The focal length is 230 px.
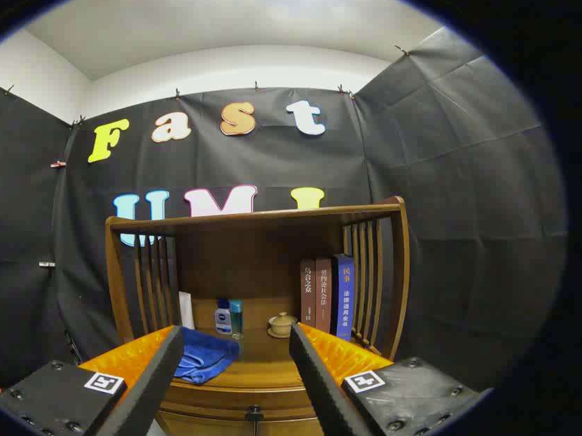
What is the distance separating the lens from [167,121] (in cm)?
108.2

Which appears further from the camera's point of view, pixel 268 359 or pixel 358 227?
pixel 358 227

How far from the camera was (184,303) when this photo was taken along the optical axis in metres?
0.56

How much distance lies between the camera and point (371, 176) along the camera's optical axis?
116.9 cm

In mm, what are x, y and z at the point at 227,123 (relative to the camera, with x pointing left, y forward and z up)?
(316, 1135, 607)

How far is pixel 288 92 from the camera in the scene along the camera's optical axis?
1.24 metres

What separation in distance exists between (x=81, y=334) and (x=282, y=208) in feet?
4.74

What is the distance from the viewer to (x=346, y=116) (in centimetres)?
124.3

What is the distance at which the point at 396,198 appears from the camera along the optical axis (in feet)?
1.33

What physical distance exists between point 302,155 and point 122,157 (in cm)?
100.3

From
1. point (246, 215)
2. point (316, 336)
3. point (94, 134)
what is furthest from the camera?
point (94, 134)

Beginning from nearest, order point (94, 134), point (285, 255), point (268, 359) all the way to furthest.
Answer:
point (268, 359) < point (285, 255) < point (94, 134)

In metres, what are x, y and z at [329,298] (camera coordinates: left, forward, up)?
(-0.101, 0.520, -0.218)

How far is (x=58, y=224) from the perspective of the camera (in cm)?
76.6

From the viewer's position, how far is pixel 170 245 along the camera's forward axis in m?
0.64

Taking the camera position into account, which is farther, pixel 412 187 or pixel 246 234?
pixel 412 187

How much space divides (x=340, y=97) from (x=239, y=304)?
4.743 feet

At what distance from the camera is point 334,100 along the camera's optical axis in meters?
1.26

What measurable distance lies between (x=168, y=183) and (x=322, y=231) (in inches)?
31.58

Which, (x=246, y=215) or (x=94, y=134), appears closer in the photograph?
(x=246, y=215)

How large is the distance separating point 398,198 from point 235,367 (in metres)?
0.53

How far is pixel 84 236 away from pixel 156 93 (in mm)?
1165

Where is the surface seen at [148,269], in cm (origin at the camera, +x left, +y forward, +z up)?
(33.5, 45.7, -14.1)
